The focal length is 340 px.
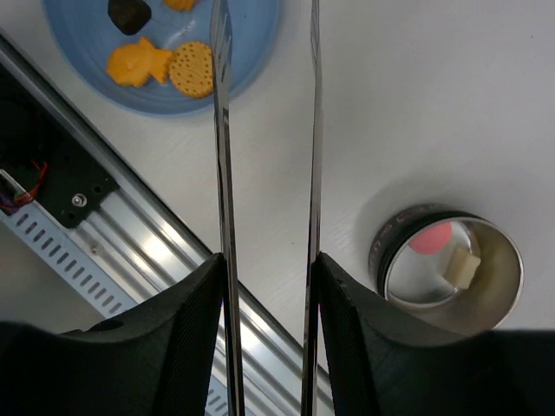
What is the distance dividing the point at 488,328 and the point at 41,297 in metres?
0.449

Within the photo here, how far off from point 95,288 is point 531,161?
45.7 cm

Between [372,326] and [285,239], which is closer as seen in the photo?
[372,326]

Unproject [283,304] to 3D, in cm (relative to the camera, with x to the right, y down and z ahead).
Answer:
(0.6, 9.9, 36.1)

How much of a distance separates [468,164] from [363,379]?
31.6cm

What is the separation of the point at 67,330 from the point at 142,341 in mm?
397

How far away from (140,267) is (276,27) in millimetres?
265

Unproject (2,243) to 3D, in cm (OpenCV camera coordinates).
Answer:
(-28.9, 3.5, 35.2)

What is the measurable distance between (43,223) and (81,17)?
20.0cm

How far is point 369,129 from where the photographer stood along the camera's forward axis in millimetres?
319

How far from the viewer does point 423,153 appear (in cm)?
32.3

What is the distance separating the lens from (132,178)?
0.341 metres

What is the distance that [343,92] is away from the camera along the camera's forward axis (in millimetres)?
312

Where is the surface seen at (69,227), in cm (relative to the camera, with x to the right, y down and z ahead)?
(-20.8, 1.6, 33.7)

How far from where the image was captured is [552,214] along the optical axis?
1.093 ft

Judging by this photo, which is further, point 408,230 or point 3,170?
point 3,170

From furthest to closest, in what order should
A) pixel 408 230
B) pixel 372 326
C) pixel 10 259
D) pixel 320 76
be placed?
1. pixel 10 259
2. pixel 320 76
3. pixel 408 230
4. pixel 372 326

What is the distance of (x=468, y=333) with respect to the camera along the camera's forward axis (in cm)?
30.5

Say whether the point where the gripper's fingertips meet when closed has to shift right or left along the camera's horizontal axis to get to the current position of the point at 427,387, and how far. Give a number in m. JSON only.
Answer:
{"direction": "right", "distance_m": 0.025}

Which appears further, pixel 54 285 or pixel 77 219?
pixel 54 285

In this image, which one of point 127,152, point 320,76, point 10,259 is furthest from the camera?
point 10,259

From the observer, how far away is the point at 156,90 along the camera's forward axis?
0.310m

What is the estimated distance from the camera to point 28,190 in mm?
326

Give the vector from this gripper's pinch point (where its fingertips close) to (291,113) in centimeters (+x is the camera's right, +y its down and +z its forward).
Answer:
(1.7, -11.1, 16.9)

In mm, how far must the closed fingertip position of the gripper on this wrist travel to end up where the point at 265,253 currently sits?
202

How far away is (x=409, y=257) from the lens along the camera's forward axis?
1.117 feet

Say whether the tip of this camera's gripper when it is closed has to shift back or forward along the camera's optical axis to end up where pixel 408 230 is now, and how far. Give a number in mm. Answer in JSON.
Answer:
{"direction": "forward", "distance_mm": 134}
